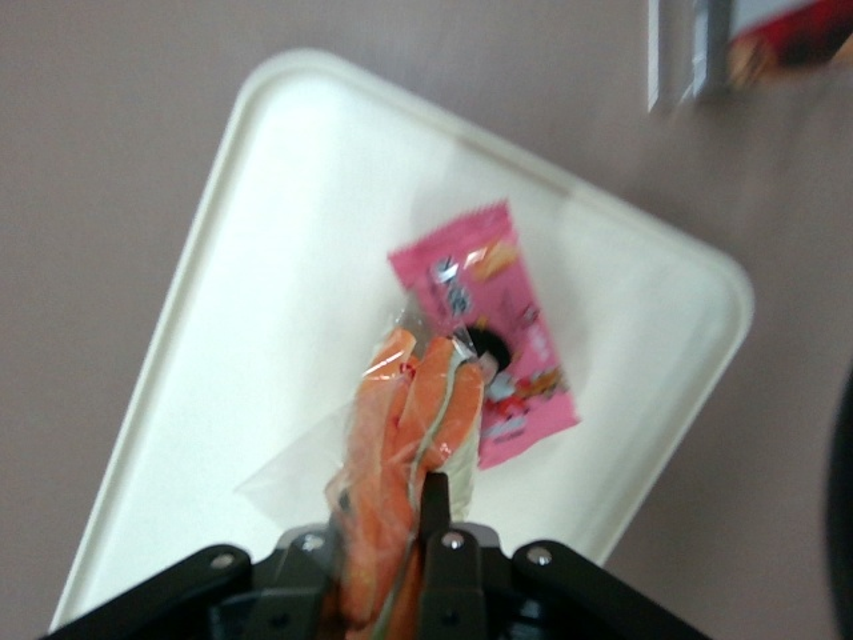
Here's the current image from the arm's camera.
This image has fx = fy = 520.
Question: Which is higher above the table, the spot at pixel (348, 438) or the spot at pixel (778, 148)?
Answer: The spot at pixel (348, 438)

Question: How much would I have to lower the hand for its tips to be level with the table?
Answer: 11.4 centimetres

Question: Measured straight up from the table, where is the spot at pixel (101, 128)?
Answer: 0.0 centimetres

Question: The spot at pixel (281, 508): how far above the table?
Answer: 12.5 centimetres

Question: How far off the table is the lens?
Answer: 25.3 centimetres

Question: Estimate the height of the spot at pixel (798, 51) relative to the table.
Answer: 4.9 centimetres

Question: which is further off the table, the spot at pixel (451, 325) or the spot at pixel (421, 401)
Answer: The spot at pixel (421, 401)

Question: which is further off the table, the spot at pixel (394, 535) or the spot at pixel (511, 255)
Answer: The spot at pixel (394, 535)

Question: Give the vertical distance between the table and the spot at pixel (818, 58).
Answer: 5.0 centimetres

